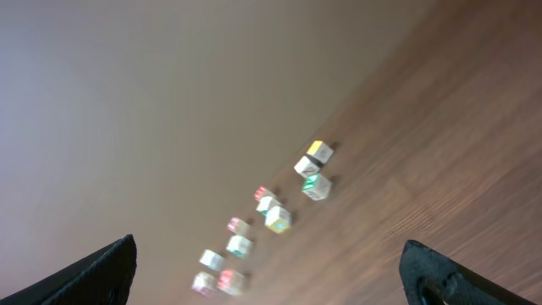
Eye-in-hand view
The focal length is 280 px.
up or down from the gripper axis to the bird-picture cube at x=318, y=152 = down
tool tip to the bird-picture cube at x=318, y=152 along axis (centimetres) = 38.4
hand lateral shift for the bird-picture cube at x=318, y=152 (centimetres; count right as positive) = 8.9
